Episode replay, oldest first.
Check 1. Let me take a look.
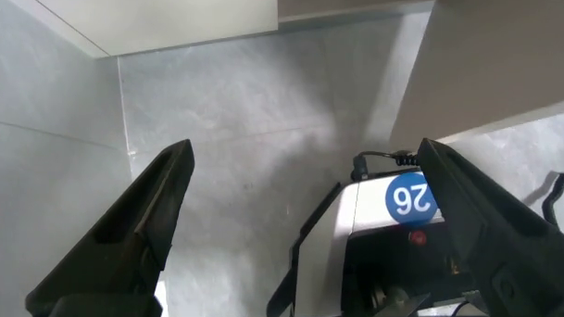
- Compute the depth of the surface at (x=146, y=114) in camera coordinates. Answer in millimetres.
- 826 mm.
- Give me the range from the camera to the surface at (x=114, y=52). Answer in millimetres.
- 728 mm.
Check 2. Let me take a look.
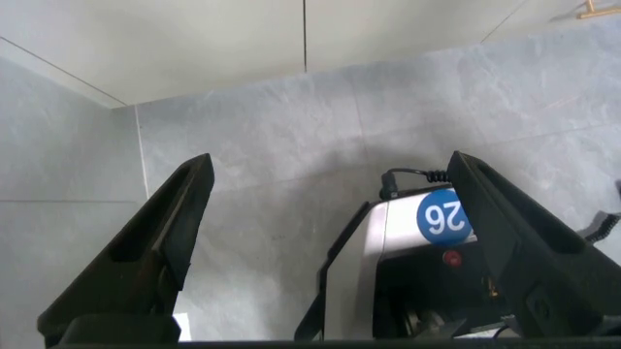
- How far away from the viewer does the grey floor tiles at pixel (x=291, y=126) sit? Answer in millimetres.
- 808 mm.
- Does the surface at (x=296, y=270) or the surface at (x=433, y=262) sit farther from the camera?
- The surface at (x=296, y=270).
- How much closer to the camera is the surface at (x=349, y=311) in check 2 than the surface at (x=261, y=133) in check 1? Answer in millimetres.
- 274 mm.
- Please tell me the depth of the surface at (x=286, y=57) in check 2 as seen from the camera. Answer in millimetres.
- 641 mm.
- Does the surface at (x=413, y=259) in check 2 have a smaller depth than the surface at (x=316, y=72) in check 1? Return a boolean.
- True
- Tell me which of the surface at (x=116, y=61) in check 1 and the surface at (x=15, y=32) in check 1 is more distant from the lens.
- The surface at (x=116, y=61) in check 1.
